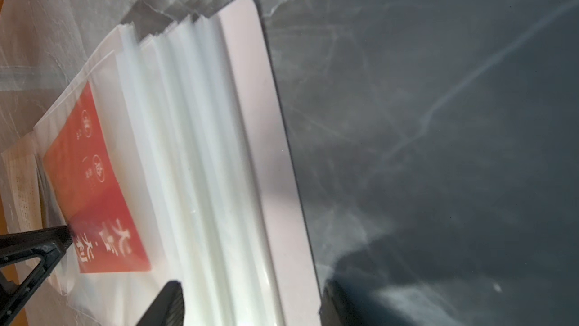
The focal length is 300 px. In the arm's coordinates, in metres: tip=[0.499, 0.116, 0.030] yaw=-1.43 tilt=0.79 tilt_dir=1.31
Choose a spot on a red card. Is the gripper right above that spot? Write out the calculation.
Red card: at (108, 246)
Going straight down, the gripper lands at: (286, 270)
Error right in the picture ~ -0.121 m
Error up in the picture ~ -0.035 m (measured in the arm's xy plane; from this camera angle, the point appears above the landing spot)
Picture right, in the arm's axes = (cos(yaw), sin(yaw)) = (cos(-1.43), sin(-1.43)) = (0.140, -0.990)
Picture up, in the arm's axes = (-sin(yaw), cos(yaw)) = (0.990, 0.140)
Move = error right * picture right + error up * picture up = -0.121 * (0.140, -0.990) + (-0.035) * (0.990, 0.140) = (-0.052, 0.115) m
Goal = tip + move = (0.499, 0.116) + (-0.052, 0.115) = (0.447, 0.231) m
Distance to move = sqrt((-0.052)**2 + 0.115**2) = 0.126 m
Lined up (within 0.02 m)? 0.126 >= 0.02, so no
